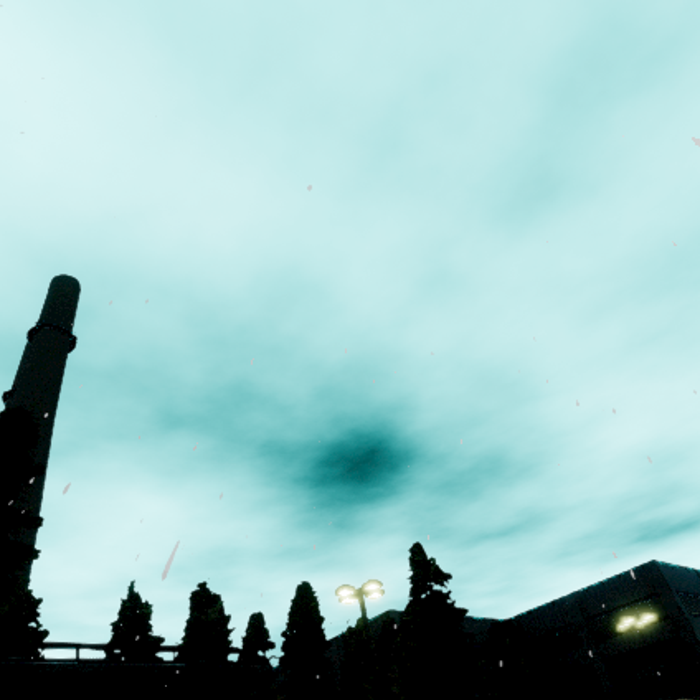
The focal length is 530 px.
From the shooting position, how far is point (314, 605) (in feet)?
126

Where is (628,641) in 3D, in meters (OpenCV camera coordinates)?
(23.14, 24.66, 46.24)

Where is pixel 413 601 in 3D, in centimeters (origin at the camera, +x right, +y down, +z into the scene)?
(364, 1524, 3197)

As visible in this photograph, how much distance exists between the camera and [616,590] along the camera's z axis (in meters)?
48.2

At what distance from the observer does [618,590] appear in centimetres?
4811

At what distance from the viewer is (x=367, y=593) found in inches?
958

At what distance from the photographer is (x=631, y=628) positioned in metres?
46.4

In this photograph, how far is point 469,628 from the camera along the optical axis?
2012 inches

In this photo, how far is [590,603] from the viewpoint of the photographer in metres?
49.5

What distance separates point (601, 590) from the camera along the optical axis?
49.1m

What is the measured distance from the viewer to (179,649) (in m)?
10.8
